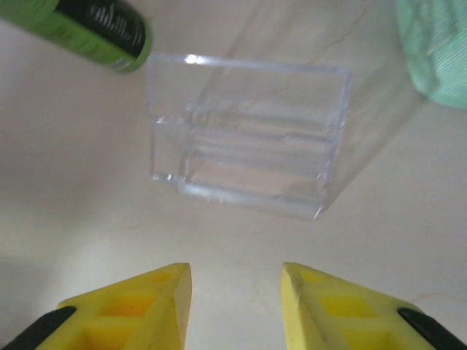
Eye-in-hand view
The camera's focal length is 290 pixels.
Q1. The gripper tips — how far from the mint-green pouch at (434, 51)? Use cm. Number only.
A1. 14.1

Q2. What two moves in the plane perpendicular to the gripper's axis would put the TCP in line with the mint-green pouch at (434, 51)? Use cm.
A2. right 9.5 and up 6.4

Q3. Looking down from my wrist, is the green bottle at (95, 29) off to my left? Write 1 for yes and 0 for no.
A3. 1

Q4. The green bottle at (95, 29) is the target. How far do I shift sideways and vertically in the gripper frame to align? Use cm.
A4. left 8.2 and up 7.4

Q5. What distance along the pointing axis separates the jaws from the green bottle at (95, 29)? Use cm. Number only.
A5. 11.6

